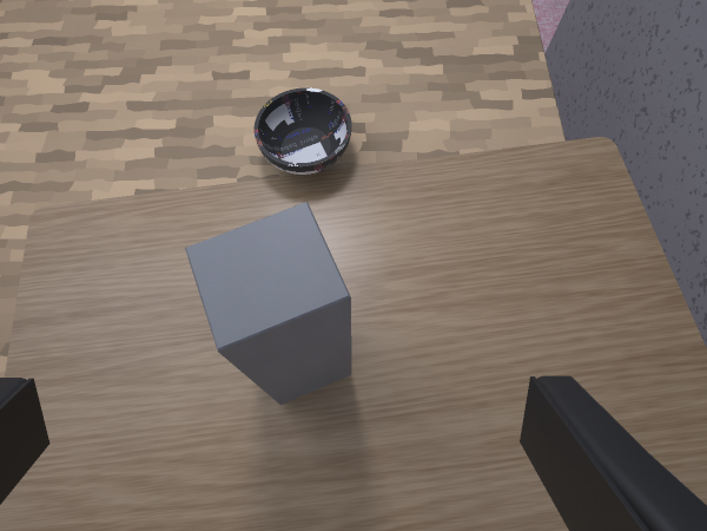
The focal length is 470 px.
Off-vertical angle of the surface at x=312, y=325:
0°
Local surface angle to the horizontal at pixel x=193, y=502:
0°
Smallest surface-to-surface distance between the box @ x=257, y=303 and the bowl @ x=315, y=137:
122 millimeters
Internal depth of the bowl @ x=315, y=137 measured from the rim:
30 millimeters
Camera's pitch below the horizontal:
67°
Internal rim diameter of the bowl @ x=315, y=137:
79 millimeters
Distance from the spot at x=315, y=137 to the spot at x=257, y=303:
285 millimeters
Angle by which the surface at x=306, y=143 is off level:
0°
